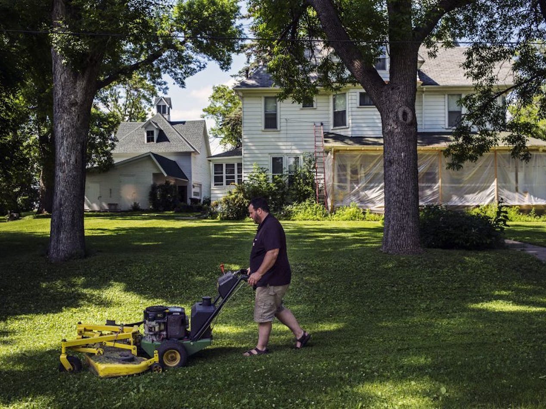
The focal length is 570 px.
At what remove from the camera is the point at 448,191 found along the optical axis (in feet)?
81.9

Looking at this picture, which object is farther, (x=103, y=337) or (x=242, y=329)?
(x=242, y=329)

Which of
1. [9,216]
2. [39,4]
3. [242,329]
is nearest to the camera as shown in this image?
[242,329]

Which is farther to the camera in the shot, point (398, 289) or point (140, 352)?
point (398, 289)

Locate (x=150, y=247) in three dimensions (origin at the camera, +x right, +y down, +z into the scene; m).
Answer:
(-3.24, 1.12, 15.11)

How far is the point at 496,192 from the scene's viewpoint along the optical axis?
24598mm

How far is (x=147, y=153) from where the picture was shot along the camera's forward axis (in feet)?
125

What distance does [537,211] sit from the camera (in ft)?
82.4

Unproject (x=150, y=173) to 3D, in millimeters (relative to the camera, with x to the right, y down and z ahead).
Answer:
(-8302, -2103, 38886)

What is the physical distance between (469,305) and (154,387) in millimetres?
5683

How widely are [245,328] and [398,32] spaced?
694cm

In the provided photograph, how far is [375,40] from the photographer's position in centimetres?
1278

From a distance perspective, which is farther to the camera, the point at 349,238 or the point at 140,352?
the point at 349,238

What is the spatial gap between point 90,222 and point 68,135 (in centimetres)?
1491

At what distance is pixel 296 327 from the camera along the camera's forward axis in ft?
22.0

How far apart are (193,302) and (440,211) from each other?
22.6ft

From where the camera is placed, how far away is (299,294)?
33.1ft

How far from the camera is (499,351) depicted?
6362mm

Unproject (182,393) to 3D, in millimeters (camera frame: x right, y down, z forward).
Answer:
(-821, 1717, 5192)

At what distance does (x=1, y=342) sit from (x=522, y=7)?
13.6 metres

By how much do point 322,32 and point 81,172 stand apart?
743cm

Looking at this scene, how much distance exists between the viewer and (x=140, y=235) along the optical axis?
18.9 meters

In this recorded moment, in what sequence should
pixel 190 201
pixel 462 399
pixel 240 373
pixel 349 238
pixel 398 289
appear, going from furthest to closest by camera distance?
pixel 190 201
pixel 349 238
pixel 398 289
pixel 240 373
pixel 462 399
